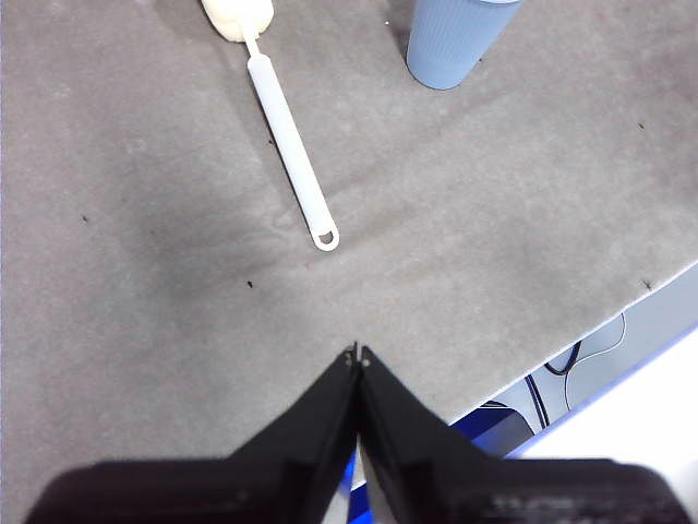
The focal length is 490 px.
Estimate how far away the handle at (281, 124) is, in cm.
39.8
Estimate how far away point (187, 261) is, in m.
0.35
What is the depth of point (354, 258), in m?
0.37
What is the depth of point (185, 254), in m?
0.35
